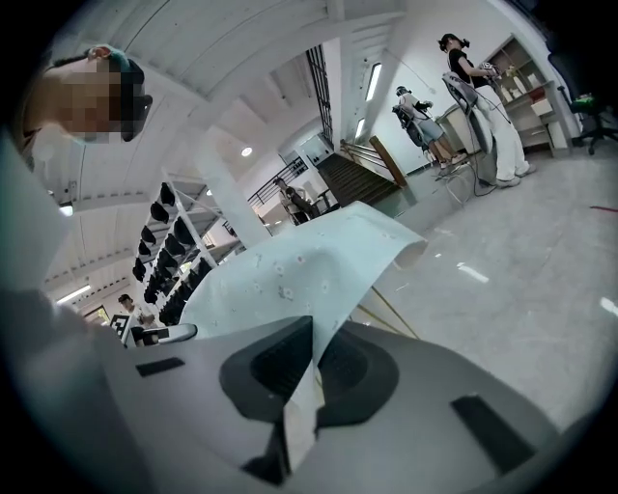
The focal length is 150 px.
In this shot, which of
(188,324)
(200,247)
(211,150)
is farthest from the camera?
(211,150)

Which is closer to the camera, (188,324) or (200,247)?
(188,324)

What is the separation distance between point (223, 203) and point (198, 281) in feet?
2.806

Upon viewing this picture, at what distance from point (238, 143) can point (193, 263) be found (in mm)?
7193

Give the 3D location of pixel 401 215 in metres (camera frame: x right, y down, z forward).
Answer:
(0.867, -0.297, 1.305)

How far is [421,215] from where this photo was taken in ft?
4.120

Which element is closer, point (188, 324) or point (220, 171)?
point (188, 324)

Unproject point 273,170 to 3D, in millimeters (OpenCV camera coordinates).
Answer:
(-2143, -4113, 7324)

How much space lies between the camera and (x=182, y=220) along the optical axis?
1020 mm

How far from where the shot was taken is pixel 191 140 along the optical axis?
4.315 feet

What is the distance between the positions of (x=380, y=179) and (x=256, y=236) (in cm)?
337.8

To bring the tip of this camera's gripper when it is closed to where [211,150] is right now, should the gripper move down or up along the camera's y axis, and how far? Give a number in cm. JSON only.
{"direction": "up", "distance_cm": 125.3}

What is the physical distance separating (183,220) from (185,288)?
2.267ft

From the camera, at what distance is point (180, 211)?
1015 mm

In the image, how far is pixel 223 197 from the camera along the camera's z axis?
1.428m

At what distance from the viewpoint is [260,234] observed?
1564 mm

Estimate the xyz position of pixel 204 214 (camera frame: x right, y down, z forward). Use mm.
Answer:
(-1175, -336, 1354)

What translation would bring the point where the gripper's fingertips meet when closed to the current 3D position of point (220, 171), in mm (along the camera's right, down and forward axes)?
(-1068, -920, 1326)

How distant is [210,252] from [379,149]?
3.549 metres

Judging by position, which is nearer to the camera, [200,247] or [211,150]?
[200,247]

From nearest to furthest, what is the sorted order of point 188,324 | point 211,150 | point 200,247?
1. point 188,324
2. point 200,247
3. point 211,150

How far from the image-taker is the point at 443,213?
3.890 ft

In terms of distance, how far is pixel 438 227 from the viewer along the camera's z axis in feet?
3.825

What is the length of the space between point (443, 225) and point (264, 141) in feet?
27.976

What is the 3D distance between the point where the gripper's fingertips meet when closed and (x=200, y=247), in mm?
1336

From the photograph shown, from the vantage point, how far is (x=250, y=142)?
6355mm
